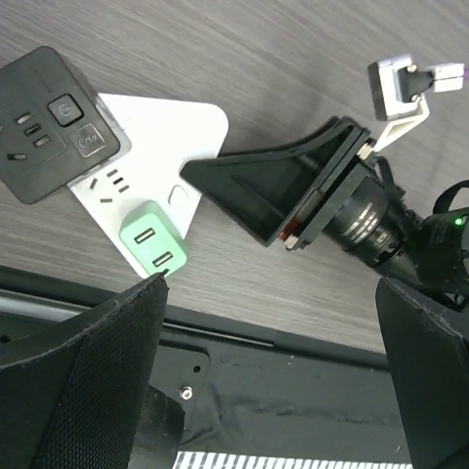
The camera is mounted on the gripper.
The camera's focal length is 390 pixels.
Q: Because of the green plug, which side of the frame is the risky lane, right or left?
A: left
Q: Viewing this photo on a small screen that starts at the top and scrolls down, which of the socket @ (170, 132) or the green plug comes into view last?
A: the green plug
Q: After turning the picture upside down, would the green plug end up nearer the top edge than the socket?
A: yes
